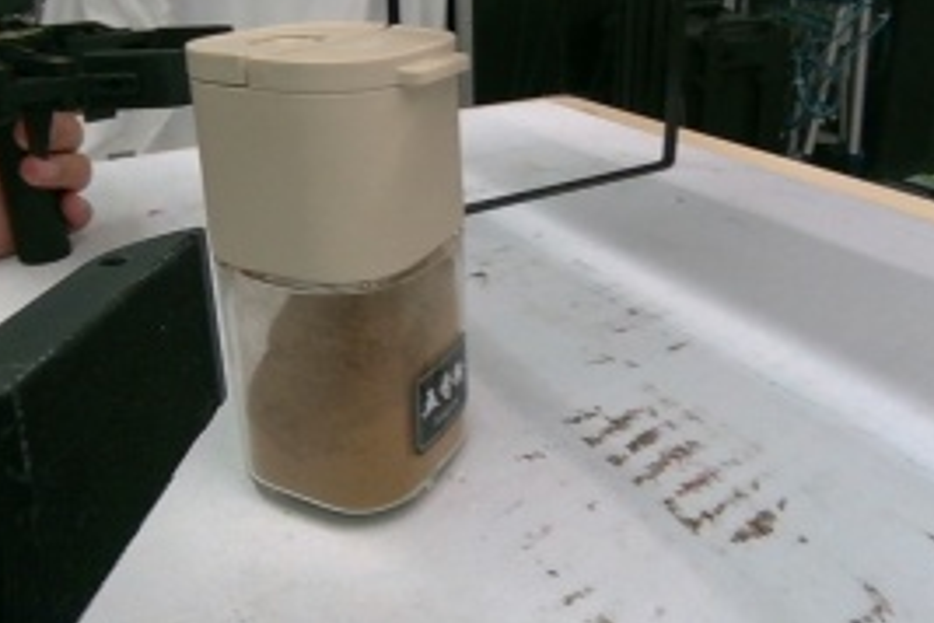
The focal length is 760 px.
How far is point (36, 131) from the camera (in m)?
0.33
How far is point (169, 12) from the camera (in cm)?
160.5
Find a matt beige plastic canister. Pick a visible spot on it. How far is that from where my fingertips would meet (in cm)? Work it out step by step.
Where the fingertips would meet: pixel (577, 252), depth ≈ 11.2 cm
Matt beige plastic canister: pixel (323, 96), depth ≈ 16.4 cm
Forward = object depth − fingertip depth = 16.4 − 11.2 = 5.2 cm
Right of the fingertips ≈ -5.1 cm
Down from the fingertips ≈ -3.1 cm
Distance = √(forward² + right² + down²) = √(5.2² + (-5.1)² + (-3.1)²) = 7.9 cm
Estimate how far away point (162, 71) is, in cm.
31.1
